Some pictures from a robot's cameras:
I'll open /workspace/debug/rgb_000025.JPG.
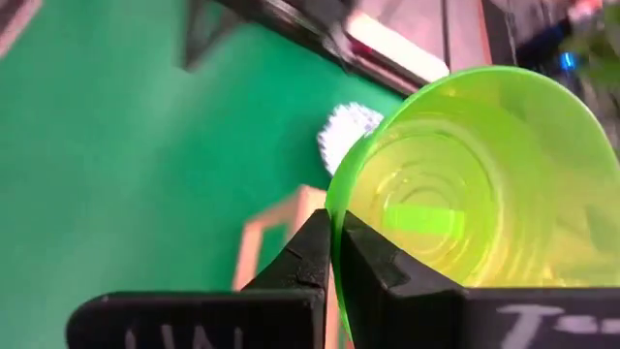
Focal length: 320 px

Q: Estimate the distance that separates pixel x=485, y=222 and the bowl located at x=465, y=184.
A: 2.3 cm
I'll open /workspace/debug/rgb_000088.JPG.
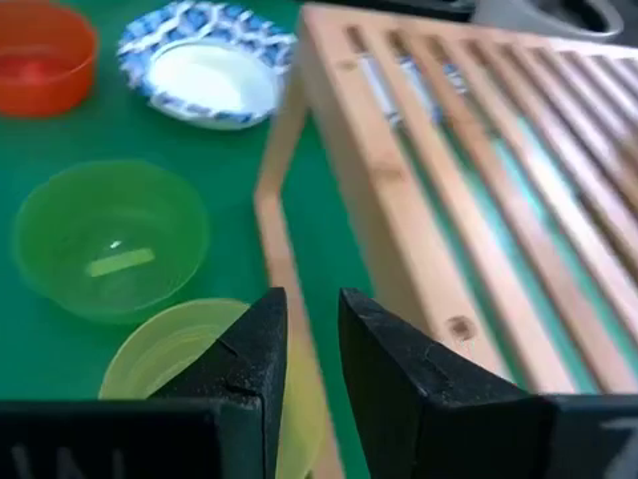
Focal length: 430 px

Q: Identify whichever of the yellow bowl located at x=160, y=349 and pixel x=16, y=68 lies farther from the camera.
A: pixel x=16, y=68
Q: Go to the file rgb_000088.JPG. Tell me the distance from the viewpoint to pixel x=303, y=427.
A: 26.4 cm
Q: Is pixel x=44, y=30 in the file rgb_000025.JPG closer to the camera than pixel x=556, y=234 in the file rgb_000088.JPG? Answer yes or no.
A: no
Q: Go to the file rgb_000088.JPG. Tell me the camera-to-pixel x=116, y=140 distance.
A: 36.3 cm
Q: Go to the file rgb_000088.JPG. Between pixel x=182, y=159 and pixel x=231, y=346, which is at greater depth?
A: pixel x=182, y=159
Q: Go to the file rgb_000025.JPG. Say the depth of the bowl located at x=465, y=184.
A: 16.2 cm
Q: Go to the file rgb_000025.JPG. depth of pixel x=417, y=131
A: 15.0 cm
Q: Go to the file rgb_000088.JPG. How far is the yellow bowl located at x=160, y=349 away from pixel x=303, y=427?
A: 10.0 cm
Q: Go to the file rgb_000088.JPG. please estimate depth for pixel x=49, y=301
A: 27.2 cm
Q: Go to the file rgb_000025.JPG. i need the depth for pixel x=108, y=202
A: 35.3 cm
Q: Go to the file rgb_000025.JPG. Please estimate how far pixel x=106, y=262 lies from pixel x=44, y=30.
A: 28.5 cm
